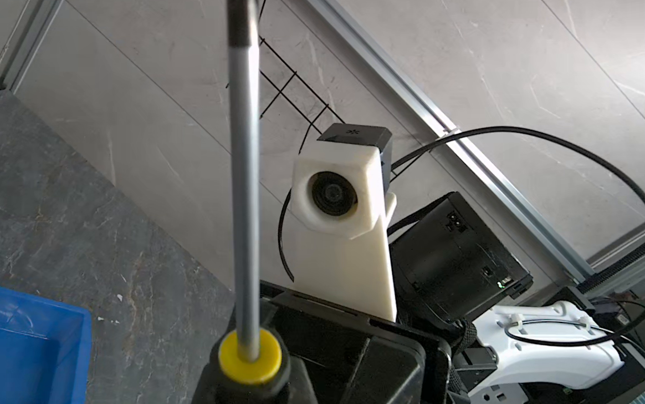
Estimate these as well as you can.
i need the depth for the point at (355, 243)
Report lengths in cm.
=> The camera is 16.2 centimeters from the point at (355, 243).
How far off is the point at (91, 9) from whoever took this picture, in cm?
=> The depth is 57.6 centimeters.
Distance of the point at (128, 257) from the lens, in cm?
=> That's 57.6 centimeters.
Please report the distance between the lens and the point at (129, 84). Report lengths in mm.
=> The camera is 628 millimeters from the point at (129, 84).
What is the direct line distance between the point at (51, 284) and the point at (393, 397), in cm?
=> It's about 49.5 centimeters.
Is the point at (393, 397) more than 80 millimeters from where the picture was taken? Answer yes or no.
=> yes
